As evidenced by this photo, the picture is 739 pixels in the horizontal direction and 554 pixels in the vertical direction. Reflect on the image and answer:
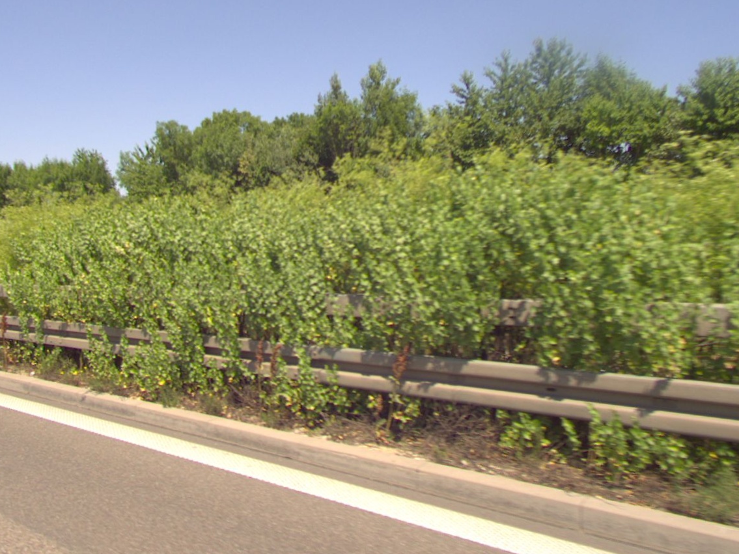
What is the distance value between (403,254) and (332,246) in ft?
2.28

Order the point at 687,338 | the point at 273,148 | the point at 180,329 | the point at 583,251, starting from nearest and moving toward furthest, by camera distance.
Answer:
1. the point at 687,338
2. the point at 583,251
3. the point at 180,329
4. the point at 273,148

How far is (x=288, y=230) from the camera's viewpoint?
241 inches

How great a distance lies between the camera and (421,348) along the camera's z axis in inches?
193

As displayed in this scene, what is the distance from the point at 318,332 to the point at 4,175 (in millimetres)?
67375

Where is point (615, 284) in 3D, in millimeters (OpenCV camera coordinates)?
(1470, 39, 4208)

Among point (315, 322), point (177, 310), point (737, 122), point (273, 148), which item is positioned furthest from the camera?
point (273, 148)

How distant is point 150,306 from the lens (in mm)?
6618

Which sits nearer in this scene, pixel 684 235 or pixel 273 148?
pixel 684 235

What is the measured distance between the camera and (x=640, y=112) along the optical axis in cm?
2960

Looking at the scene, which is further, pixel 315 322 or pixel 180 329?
pixel 180 329

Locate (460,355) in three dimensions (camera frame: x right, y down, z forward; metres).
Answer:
(0.63, 0.55, 4.84)

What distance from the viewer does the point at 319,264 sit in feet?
18.4

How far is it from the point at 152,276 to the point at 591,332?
13.9ft

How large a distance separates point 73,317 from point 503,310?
17.4 feet

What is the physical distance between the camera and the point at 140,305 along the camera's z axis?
6951mm

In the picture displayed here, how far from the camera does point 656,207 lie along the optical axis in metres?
4.39

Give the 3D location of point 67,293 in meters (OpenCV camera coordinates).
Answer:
(-3.70, 0.20, 7.55)

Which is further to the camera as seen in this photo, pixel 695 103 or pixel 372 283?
pixel 695 103

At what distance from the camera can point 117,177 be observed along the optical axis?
170ft

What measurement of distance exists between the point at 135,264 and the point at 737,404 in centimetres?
562

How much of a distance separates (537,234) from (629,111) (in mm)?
27612

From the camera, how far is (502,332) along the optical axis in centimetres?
472
